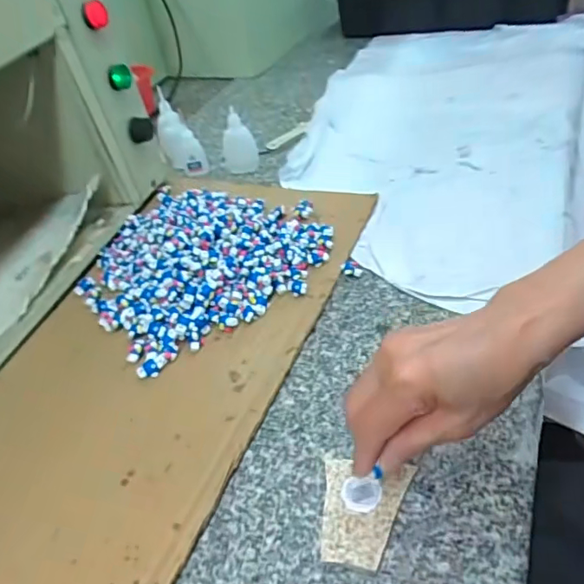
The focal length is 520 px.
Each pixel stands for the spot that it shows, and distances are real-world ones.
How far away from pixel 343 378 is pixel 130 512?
7.50 inches

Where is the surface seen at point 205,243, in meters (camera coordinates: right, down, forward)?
(-0.087, -0.048, 0.527)

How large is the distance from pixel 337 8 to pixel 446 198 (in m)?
0.82

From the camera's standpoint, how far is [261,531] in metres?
0.35

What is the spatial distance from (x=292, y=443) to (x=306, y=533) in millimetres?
70

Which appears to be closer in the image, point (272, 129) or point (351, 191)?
point (351, 191)

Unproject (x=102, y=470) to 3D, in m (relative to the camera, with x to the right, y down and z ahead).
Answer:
(-0.144, 0.135, 0.399)

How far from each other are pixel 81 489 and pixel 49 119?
43.2 cm

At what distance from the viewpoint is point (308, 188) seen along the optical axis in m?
0.67

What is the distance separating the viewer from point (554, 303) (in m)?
0.29

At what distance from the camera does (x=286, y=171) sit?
701mm

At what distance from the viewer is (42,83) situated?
58.4 cm

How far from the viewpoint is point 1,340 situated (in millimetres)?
511

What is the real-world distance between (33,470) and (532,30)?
0.99 metres

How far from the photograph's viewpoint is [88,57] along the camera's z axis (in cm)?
58.7

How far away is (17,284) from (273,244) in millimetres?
287

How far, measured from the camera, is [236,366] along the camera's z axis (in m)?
0.46

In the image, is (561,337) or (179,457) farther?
(179,457)

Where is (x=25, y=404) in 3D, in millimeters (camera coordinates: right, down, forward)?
(-235, 99, 463)

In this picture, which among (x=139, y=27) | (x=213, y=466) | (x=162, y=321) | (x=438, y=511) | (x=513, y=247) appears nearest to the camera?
(x=438, y=511)

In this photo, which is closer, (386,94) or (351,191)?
(351,191)

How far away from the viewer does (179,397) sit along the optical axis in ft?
1.44

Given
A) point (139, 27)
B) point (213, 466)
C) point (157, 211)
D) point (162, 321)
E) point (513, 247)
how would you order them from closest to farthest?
point (213, 466)
point (162, 321)
point (513, 247)
point (157, 211)
point (139, 27)
